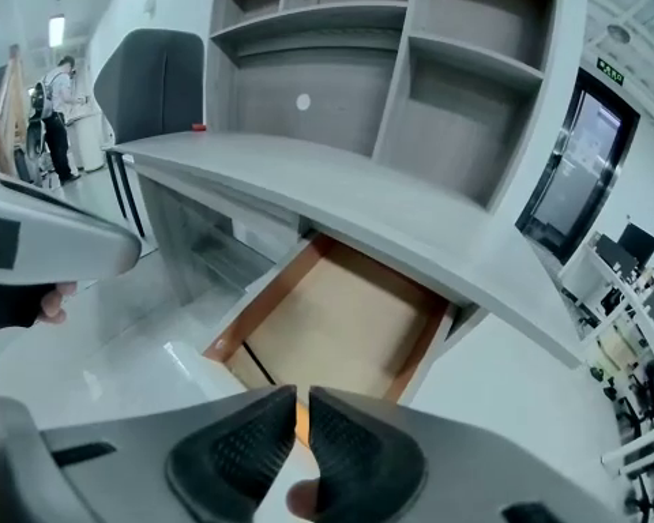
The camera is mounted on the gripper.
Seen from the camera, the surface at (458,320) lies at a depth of 0.194 metres.
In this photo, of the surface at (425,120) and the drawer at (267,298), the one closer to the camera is the drawer at (267,298).
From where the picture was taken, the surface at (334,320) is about 0.254 metres away.
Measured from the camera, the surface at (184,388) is 0.568 metres away.
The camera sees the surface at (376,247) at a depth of 0.150 metres.
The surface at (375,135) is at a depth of 0.503 metres.
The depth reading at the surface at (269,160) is 0.283 metres.
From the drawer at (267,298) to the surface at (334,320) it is 0.089 metres.
